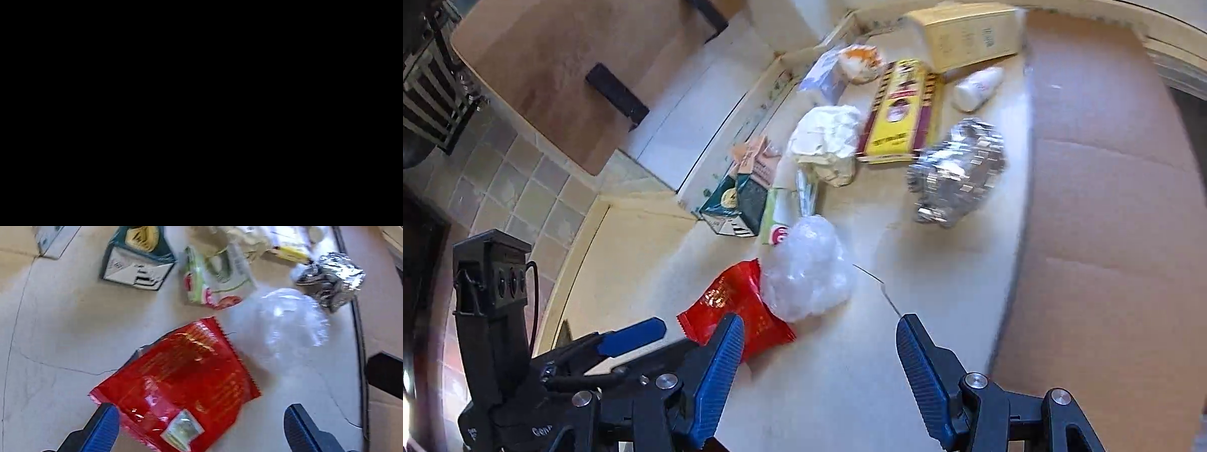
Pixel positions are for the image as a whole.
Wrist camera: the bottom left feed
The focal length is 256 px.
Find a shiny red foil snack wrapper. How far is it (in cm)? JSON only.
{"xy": [175, 388], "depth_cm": 15.4}
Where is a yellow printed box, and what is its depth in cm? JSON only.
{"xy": [287, 229], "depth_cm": 26.6}
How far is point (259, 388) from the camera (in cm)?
19.9
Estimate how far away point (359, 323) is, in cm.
26.5
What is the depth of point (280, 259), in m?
0.27
